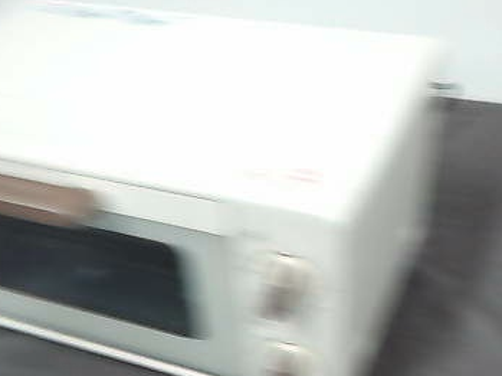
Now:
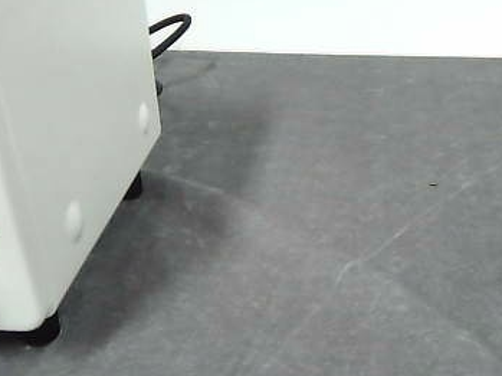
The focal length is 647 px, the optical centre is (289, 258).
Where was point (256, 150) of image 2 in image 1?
[493, 236]
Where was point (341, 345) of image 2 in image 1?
out of view
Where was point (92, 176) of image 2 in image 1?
[377, 306]
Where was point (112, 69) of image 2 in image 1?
[400, 224]
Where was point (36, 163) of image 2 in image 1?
[354, 329]
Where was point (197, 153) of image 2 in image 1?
[443, 233]
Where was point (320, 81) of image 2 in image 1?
out of view
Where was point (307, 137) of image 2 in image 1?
out of view
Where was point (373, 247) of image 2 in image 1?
out of view
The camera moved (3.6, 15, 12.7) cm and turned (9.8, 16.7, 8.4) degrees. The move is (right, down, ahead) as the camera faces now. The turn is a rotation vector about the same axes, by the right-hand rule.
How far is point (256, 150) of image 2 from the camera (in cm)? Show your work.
In image 1: (493, 236)
Lens distortion: small
Corrected for the turn = (493, 236) rotated by (-9.8, -16.7, -8.4) degrees = (302, 331)
Disparity in y = 331 − 150 = 181 px
Pixels from centre = 331 − 258 = 73 px
Depth = (focal length × move down − pixels from centre × move ahead) ÷ disparity = (647 × 15 − 73 × 12.7) ÷ 181 = (9705 − 927.1) ÷ 181 = 8777.9 ÷ 181 = 48.5 cm
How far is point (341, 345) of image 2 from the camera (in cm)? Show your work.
In image 1: out of view, so can't triangulate
Depth ≈ 30.6 cm
